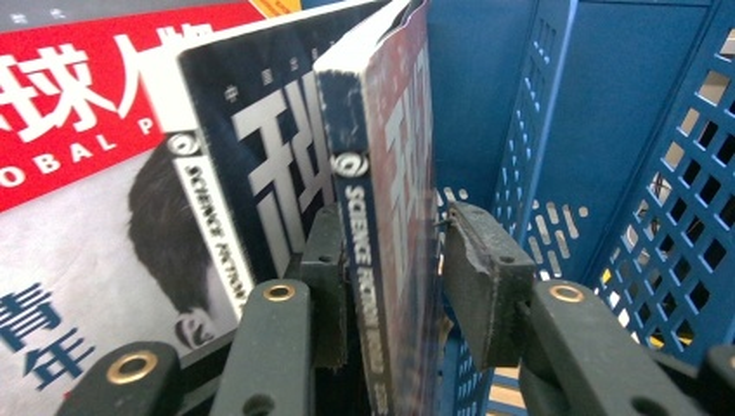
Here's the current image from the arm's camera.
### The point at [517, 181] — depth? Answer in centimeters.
~18.0 centimeters

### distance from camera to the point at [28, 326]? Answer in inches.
~4.8 inches

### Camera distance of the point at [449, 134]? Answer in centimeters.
~24.8 centimeters

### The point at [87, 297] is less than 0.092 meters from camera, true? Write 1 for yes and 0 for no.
0

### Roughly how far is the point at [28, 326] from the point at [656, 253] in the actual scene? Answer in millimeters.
~277 millimeters

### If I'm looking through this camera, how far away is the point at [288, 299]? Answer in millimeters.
~64 millimeters

